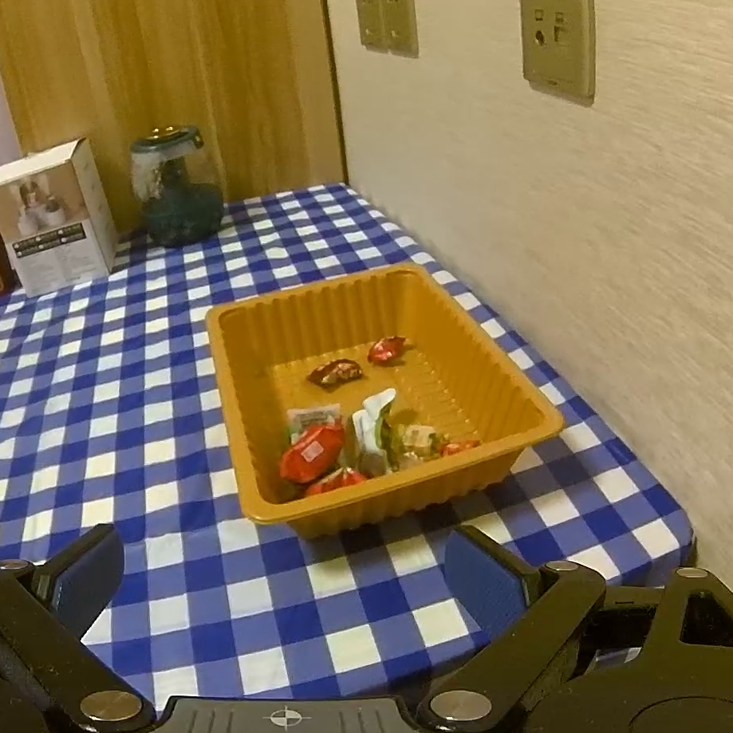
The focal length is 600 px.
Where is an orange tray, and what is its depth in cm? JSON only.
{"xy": [456, 384], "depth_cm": 49.8}
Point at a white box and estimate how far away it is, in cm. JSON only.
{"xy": [49, 204], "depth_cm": 75.2}
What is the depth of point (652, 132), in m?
0.308
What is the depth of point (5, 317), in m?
0.791
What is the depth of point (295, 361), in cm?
58.7
